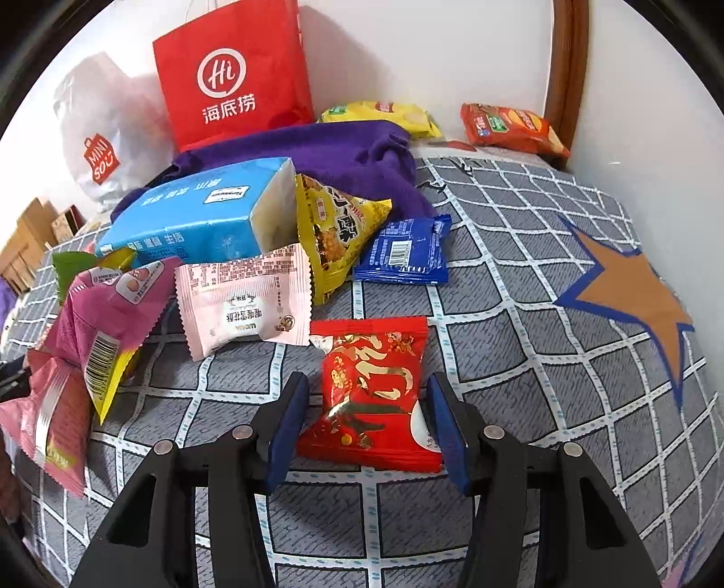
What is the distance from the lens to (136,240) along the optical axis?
131 mm

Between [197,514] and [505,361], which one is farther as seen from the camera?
[505,361]

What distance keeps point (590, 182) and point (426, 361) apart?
0.51 meters

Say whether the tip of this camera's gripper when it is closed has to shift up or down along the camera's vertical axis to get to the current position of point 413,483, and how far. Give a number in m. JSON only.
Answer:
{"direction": "down", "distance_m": 0.030}

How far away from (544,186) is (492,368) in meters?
0.26

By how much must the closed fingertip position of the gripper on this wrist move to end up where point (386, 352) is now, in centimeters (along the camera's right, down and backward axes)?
(0.6, -1.9, 1.9)

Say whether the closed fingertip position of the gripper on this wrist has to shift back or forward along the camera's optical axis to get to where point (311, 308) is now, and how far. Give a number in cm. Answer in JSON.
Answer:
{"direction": "forward", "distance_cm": 2.3}

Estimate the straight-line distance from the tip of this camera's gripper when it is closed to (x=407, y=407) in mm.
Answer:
33

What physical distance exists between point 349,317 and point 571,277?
15.4cm

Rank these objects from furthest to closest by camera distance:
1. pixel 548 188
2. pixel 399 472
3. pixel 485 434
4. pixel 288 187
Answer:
pixel 548 188 → pixel 288 187 → pixel 399 472 → pixel 485 434

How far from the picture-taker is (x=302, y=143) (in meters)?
0.33

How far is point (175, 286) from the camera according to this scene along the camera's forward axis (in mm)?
133

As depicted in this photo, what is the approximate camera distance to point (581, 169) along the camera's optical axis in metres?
0.36

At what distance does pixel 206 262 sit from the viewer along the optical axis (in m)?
0.14

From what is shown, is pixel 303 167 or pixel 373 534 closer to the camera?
pixel 373 534

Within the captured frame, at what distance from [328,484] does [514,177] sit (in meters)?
0.33

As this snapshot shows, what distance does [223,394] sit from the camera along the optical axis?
119mm

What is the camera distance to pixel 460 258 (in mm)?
171

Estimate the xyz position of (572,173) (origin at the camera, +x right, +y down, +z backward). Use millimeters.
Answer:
(407, -267, -394)

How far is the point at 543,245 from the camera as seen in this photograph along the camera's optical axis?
7.06 inches

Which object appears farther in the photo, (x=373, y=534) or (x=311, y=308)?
(x=311, y=308)

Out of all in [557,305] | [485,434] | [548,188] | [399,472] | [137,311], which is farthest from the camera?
[548,188]

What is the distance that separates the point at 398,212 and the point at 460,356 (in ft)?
0.38

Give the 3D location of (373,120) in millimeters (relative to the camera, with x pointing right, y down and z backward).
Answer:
(9, -254, -319)

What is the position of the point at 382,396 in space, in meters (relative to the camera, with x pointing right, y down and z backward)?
(0.006, 0.033, -0.101)

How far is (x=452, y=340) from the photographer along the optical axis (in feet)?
0.44

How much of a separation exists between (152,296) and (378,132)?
1.028 ft
